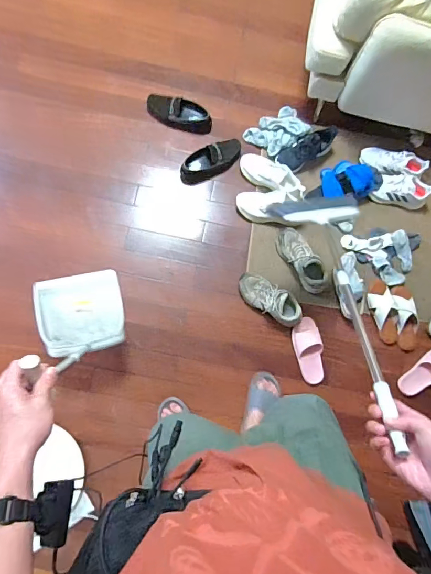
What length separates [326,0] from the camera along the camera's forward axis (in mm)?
1515

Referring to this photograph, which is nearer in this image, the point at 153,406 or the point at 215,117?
the point at 153,406

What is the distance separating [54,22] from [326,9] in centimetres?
122.2

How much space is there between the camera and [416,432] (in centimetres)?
54.6

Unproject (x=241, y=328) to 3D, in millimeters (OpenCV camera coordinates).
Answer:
(110, 174, 1617)

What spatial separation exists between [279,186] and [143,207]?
1.988 ft

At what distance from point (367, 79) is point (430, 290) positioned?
1.04 meters

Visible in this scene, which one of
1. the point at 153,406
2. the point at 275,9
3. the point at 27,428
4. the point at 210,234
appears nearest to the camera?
the point at 27,428

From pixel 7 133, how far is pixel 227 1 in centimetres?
121.2

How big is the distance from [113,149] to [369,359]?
144.6 centimetres

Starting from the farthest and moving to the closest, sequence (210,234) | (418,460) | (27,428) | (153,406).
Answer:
(210,234) > (153,406) > (418,460) > (27,428)

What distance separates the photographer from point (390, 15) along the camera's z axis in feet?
4.34

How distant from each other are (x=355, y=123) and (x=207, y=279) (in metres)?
0.96

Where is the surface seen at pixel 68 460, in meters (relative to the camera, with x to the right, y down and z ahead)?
(-0.529, 0.623, 1.394)

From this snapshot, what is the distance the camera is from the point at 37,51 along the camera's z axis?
5.860 feet

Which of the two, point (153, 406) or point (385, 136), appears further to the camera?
point (385, 136)

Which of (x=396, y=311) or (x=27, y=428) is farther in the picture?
(x=396, y=311)

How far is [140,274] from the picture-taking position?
1.58m

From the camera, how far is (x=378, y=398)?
0.61 meters

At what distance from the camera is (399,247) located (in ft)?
5.60

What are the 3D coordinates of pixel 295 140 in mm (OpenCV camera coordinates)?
(354, -651, 1715)

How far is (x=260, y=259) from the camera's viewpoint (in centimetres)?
167.3

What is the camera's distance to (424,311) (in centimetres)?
197.0
